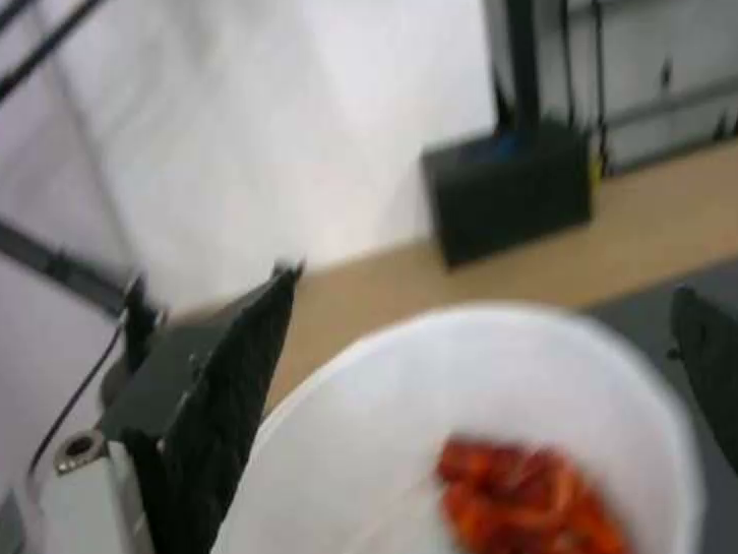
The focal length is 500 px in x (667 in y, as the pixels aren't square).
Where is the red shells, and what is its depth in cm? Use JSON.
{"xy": [534, 524], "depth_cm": 29.4}
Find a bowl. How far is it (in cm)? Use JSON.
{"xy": [382, 505], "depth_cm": 33.5}
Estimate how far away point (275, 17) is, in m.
0.639
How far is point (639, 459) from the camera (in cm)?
26.4
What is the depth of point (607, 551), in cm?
26.6
